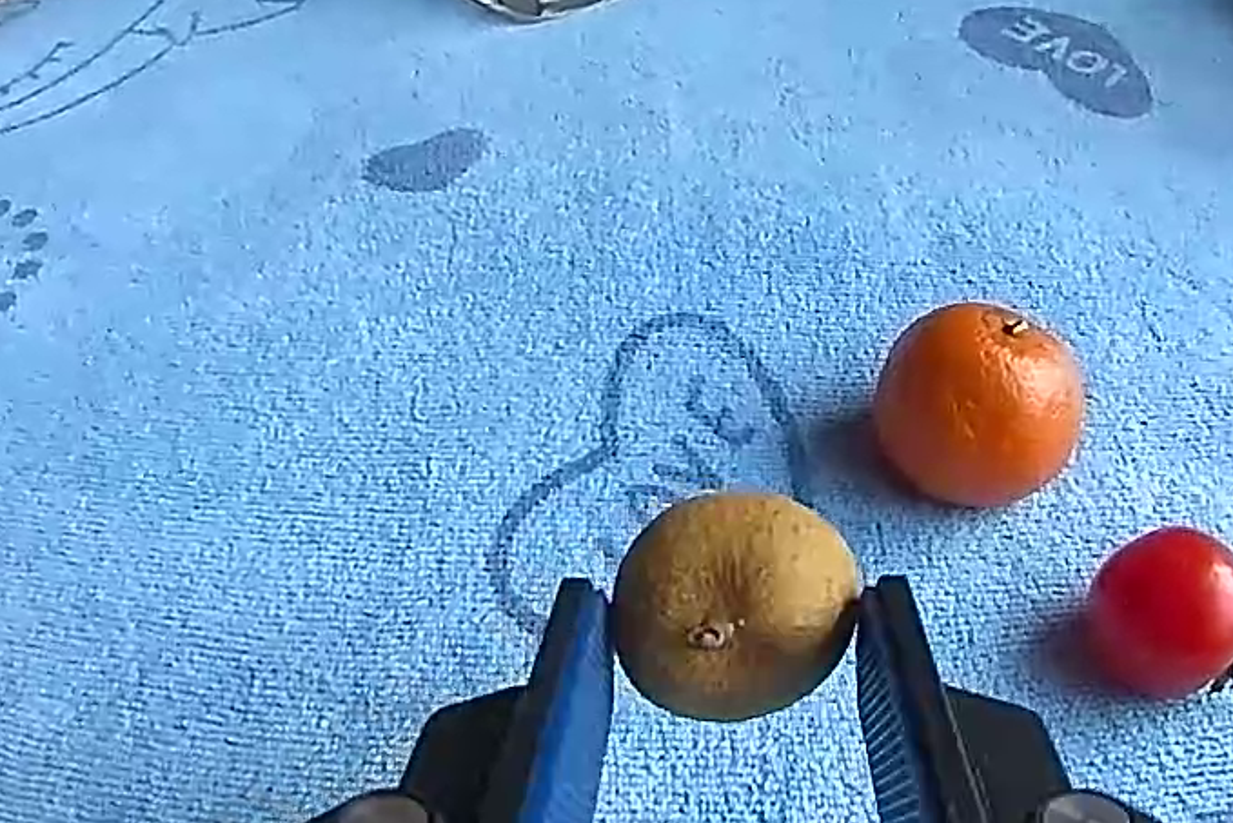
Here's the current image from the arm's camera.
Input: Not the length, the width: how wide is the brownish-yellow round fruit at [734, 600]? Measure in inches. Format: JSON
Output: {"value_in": 1.0}
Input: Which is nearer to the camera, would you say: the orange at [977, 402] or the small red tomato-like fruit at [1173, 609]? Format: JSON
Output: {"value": "small red tomato-like fruit"}
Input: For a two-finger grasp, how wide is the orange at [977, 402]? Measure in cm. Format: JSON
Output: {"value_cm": 3.9}
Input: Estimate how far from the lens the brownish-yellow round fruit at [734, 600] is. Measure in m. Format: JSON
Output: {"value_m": 0.114}
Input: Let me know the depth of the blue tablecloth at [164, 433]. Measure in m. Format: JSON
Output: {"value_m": 0.202}
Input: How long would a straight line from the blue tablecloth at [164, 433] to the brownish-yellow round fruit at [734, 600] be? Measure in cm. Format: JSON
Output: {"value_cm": 14.4}
